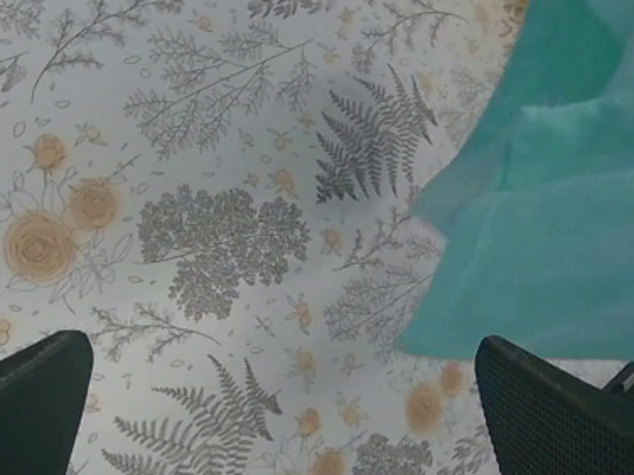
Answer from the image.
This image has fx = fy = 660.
> From the tips of the fingers, how far forward along the approach axis is the fern-patterned cloth at <137, 103>? In centimeters, please. Roughly is fine. Reply in plain English.
The remaining forward travel before the fingers are even with the fern-patterned cloth at <137, 103> is 26 cm.
> Which way should the end effector shift to line up with the fern-patterned cloth at <137, 103>, left or right? Reply in plain English.
With the gripper as reference, the fern-patterned cloth at <137, 103> sits to the left.
